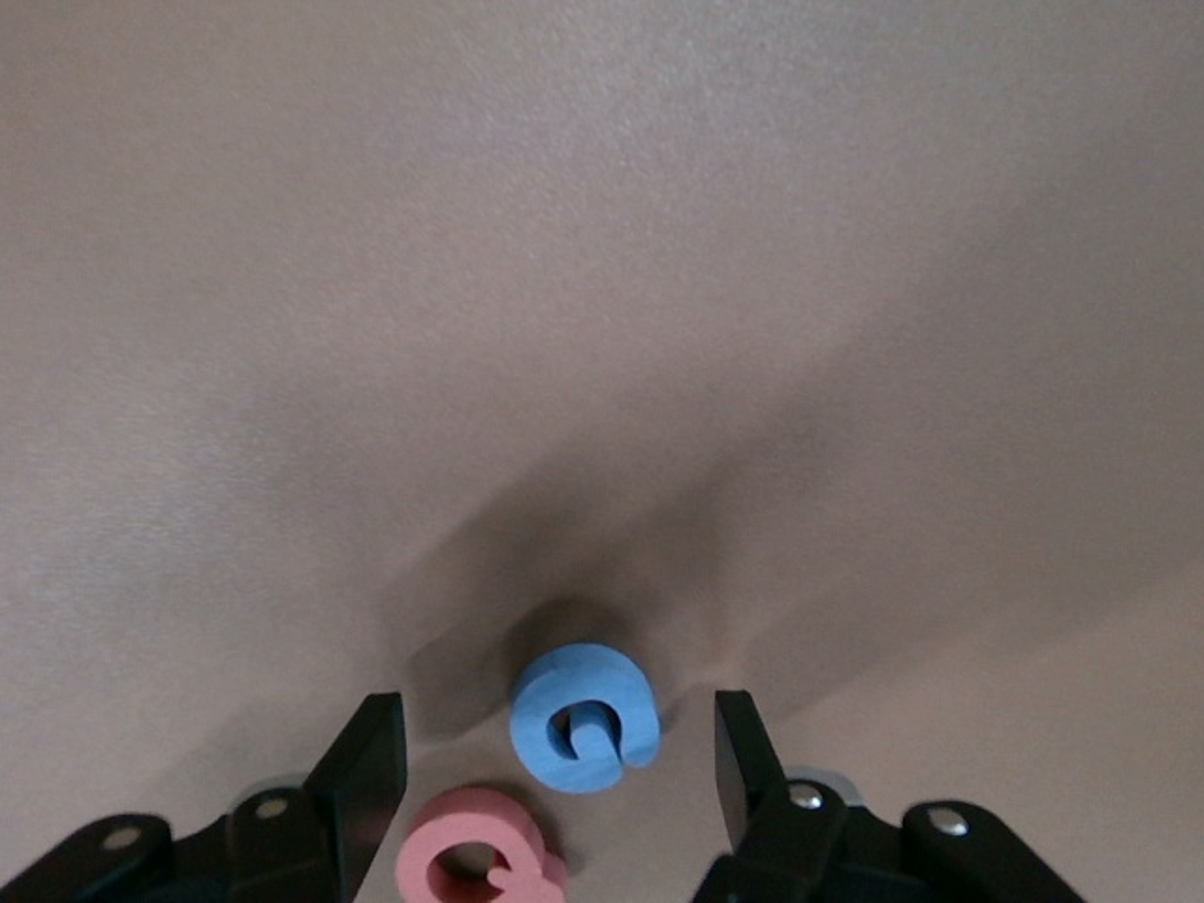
Before I do anything, I need to know how wide the blue letter near (587, 713) is.
Options: 31 mm | 15 mm
31 mm
dist the blue letter near (587, 713) to the pink-red letter near (482, 855)?
Options: 50 mm | 12 mm | 24 mm | 6 mm
50 mm
